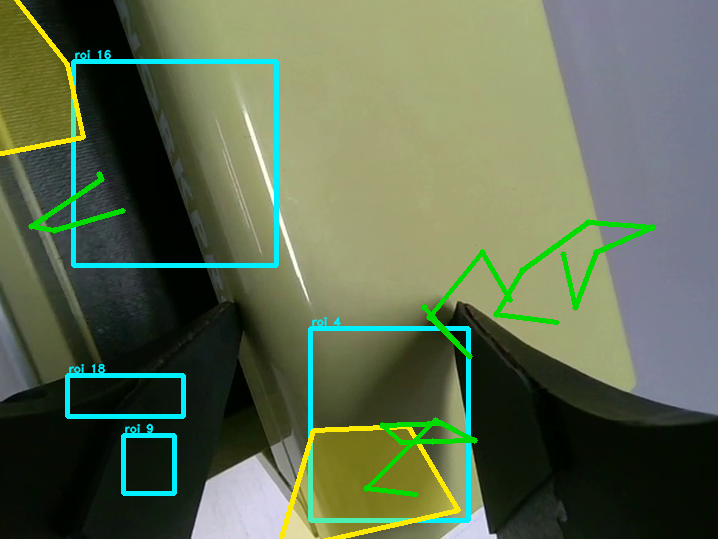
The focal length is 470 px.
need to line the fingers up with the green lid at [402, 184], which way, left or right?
right
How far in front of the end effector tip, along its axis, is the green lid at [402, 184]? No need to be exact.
approximately 3 cm
